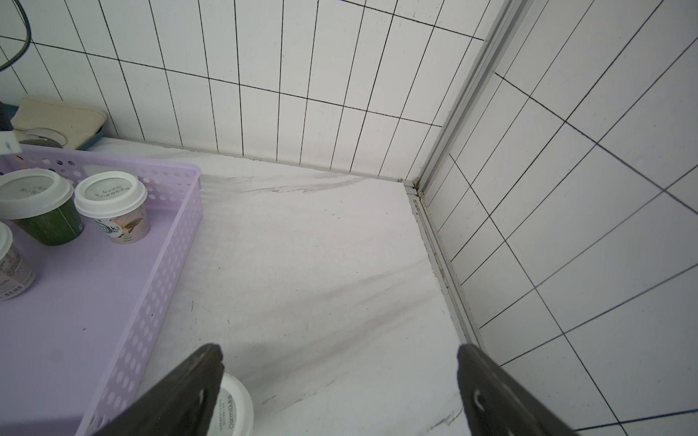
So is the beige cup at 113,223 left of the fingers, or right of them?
Left, as far as I can tell.
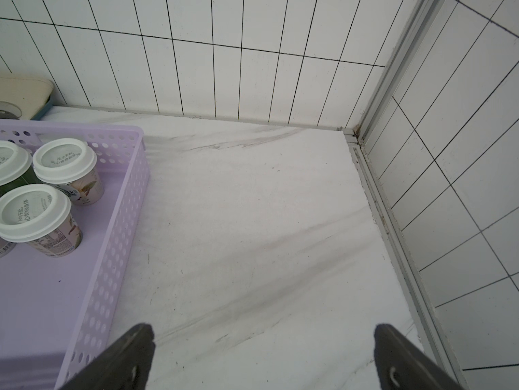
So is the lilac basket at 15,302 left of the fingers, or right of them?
Left, as far as I can tell.
